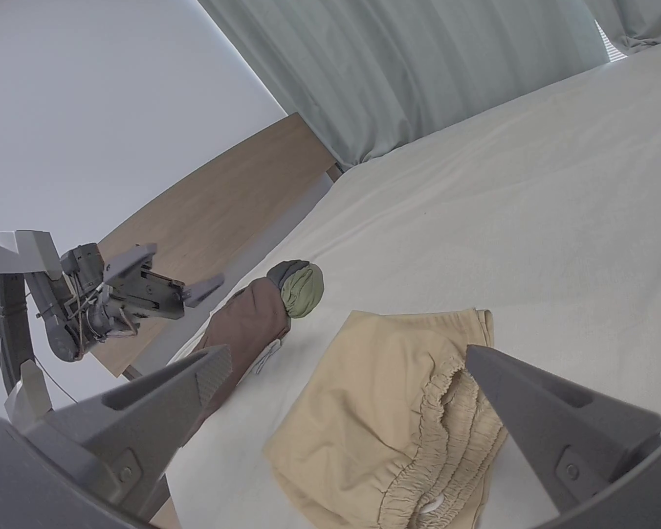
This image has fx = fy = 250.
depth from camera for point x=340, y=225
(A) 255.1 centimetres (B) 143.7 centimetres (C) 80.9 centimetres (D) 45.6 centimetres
C
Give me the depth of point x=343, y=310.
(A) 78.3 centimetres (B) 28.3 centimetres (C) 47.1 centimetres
C
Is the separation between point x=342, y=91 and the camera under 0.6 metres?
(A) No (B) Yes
A
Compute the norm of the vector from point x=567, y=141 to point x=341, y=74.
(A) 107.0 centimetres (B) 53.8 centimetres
A
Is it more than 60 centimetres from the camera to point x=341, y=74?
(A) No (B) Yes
B
